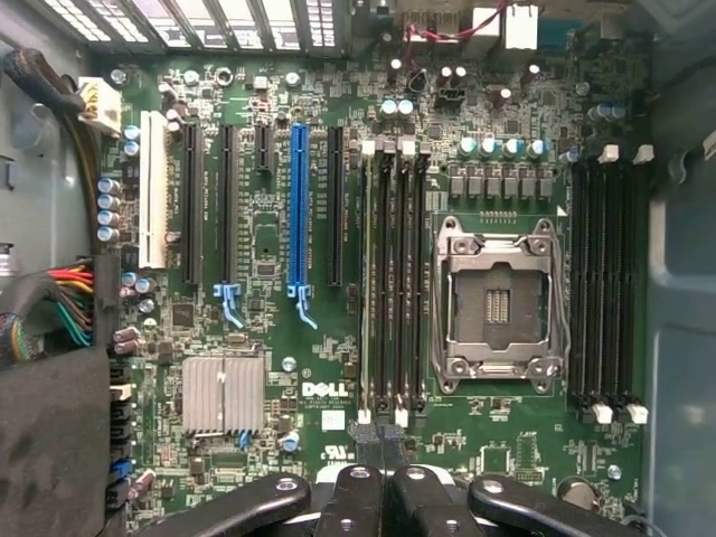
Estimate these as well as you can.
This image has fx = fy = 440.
Q: Suppose the picture is mirrored top-to-bottom. Is the heatsink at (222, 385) then to the right or left of the CPU socket?
A: left
Q: Suppose the CPU socket is moved to where the heatsink now sits. Which way does it go in the image, left or right?
A: left
Q: Using top-left origin pixel coordinates, which of the heatsink or the CPU socket has the maximum vertical coordinate?
A: the heatsink
